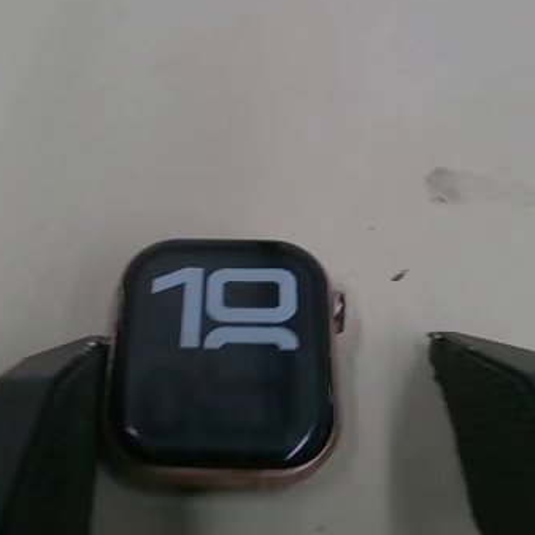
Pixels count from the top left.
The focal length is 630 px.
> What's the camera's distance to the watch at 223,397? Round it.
9 cm
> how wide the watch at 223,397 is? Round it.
3 cm
